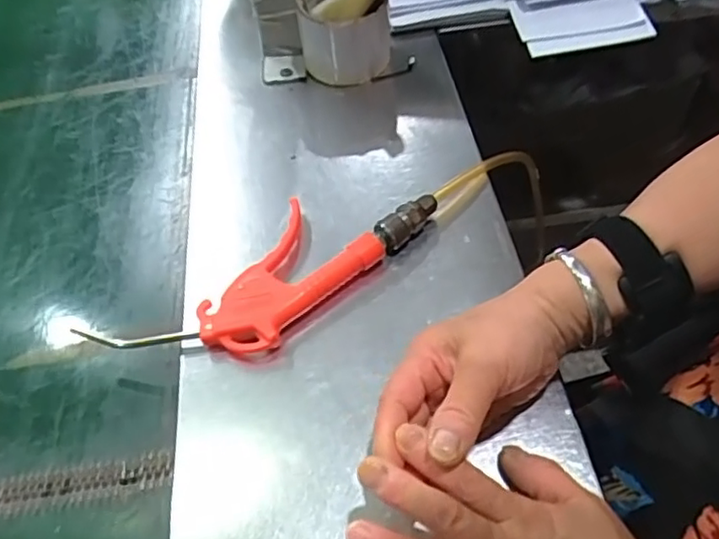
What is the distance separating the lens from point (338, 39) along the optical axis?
1.862 ft

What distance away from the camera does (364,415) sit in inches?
15.31

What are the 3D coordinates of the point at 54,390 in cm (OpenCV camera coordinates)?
(-20.8, 8.2, 43.6)

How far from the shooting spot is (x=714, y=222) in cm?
33.3

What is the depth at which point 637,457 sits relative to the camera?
1.150 feet

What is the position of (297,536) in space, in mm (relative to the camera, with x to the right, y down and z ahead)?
(-34, 144, 350)

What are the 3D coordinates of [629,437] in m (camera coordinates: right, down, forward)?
(0.151, 0.094, 0.363)

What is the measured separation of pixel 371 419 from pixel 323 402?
0.105 ft

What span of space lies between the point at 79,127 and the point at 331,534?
1.495 ft

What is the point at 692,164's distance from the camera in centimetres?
35.1

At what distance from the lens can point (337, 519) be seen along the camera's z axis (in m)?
0.352

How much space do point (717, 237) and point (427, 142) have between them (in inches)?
9.61

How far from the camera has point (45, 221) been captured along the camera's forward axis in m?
0.535

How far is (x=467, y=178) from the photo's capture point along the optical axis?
0.486 meters

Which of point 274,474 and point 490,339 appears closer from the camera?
point 490,339

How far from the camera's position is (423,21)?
2.023ft

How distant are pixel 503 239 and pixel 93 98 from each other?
1.414ft

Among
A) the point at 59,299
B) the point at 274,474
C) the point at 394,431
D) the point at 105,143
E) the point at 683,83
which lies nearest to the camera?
the point at 394,431

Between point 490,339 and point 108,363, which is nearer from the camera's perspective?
point 490,339

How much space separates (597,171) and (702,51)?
207mm

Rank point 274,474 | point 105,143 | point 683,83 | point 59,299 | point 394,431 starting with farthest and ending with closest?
point 683,83, point 105,143, point 59,299, point 274,474, point 394,431

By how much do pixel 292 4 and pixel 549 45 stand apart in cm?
24.4

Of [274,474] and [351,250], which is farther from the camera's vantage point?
[351,250]
